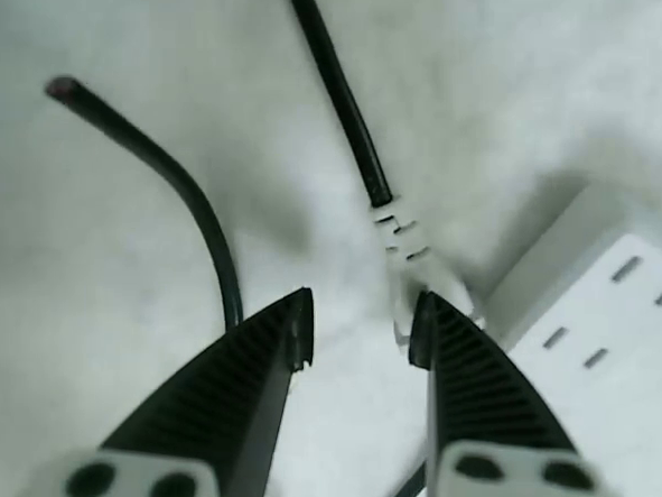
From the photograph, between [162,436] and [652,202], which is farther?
[652,202]

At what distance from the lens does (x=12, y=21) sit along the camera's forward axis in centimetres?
11.5

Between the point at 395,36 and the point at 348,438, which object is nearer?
the point at 395,36

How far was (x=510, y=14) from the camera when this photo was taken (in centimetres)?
10.8

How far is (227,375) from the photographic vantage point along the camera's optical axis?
0.101 metres

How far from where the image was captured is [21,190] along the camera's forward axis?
0.134m

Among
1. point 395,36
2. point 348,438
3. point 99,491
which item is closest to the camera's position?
point 99,491

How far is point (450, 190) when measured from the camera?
0.130m

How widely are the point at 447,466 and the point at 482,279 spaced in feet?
0.249

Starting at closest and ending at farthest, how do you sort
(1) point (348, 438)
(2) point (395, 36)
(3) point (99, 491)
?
(3) point (99, 491), (2) point (395, 36), (1) point (348, 438)

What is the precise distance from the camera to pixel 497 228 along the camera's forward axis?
135mm

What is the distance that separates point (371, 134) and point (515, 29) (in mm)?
39

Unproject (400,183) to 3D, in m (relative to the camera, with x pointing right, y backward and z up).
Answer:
(0.018, -0.129, 0.017)

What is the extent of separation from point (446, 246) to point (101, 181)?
0.303ft

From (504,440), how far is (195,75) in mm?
100

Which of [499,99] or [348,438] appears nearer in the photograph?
[499,99]

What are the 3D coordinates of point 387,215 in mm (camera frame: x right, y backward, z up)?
(14, -127, 8)

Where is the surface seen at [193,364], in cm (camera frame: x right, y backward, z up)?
(-2.8, -10.5, -2.4)

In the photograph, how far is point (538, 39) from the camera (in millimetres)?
111

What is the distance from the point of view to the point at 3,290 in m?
0.149

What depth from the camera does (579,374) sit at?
13.2 centimetres

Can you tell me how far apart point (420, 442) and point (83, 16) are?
0.158 metres

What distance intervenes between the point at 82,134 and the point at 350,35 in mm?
70
